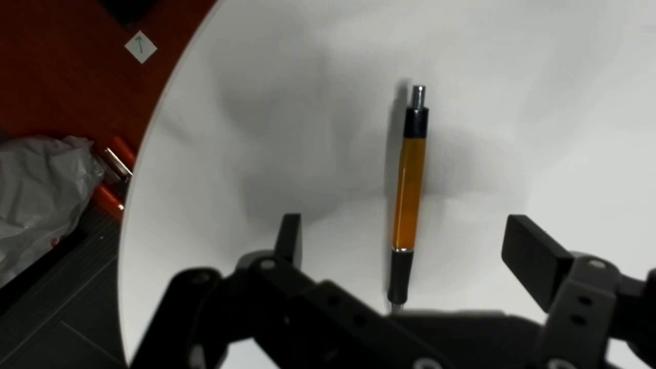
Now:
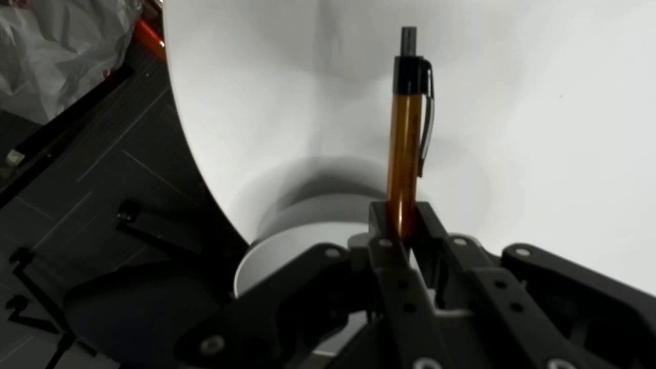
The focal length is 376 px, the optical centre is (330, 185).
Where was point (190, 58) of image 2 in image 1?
[150, 299]
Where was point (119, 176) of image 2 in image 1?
[53, 352]
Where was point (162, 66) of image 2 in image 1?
[118, 230]
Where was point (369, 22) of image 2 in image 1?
[354, 254]
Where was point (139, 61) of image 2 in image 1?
[94, 225]
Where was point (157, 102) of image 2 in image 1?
[108, 265]
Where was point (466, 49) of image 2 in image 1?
[458, 274]
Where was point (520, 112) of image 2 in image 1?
hidden
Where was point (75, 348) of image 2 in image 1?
out of view
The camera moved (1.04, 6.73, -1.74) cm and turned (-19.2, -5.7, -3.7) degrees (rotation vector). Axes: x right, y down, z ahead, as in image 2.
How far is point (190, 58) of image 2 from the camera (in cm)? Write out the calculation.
Same point in image 1: (150, 299)
Lens distortion: small
Without the rotation = (150, 299) rotated by (19.2, 5.7, 3.7) degrees = (197, 158)
Parallax in y = 158 − 58 = 100 px
Pixels from centre = 158 − 185 = -27 px
Depth = (focal length × move down − pixels from centre × move ahead) ÷ parallax = (376 × 6.73 − (-27) × (-1.74)) ÷ 100 = (2530.48 − 46.98) ÷ 100 = 2483.5 ÷ 100 = 24.8 cm
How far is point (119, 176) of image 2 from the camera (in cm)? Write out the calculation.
Same point in image 1: (53, 352)
Lens distortion: small
Without the rotation = (53, 352) rotated by (19.2, 5.7, 3.7) degrees = (119, 196)
Parallax in y = 196 − 176 = 20 px
Pixels from centre = 196 − 185 = 11 px
Depth = (focal length × move down − pixels from centre × move ahead) ÷ parallax = (376 × 6.73 − 11 × (-1.74)) ÷ 20 = (2530.48 − (-19.14)) ÷ 20 = 2549.62 ÷ 20 = 127.5 cm
